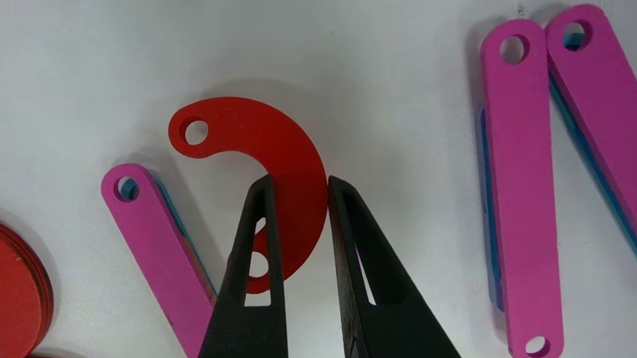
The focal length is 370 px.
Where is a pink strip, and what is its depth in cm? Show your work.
Position in the image: (158, 253)
Opposite edges: (142, 271), (191, 245)
Size in pixels = √((191 − 142)² + (271 − 245)²) = 55 px
Physical size ≈ 2.1 cm
Distance from the camera = focal length × physical size / size in pixels = 370 × 2.1 / 55 = 14.1 cm
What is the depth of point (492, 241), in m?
0.144
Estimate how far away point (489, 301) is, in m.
0.154
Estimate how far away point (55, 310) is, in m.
0.160
